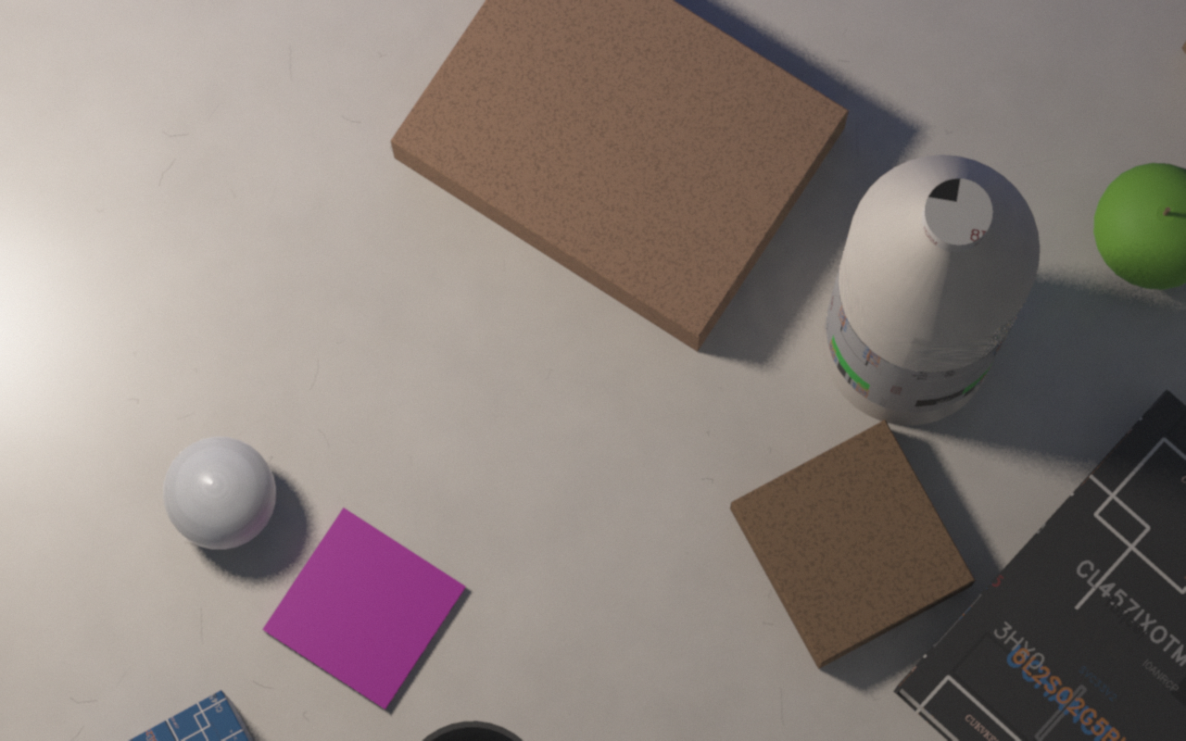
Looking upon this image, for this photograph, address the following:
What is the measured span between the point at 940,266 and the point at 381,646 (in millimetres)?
405

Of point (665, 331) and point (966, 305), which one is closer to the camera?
point (966, 305)

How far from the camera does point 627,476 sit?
6.955ft

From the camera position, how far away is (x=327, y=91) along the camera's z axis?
2.156 meters

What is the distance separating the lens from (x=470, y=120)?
211.1 centimetres

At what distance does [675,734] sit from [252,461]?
0.254 meters

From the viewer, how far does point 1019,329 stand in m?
2.133

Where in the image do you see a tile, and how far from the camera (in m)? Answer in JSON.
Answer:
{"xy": [364, 608], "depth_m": 2.103}

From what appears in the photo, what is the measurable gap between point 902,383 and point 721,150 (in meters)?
0.175

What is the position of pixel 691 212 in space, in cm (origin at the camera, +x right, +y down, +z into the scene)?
(5.0, -8.0, 210.2)

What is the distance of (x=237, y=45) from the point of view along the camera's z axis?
216.1cm

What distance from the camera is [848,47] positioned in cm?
215.9

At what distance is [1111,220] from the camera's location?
2093 millimetres

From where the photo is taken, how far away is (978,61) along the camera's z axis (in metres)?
2.158

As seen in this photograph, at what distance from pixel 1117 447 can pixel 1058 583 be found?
0.247ft

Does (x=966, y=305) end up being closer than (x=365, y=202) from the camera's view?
Yes

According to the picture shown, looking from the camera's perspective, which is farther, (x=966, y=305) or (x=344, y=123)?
(x=344, y=123)

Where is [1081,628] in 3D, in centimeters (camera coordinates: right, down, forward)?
(24.4, 12.9, 207.2)
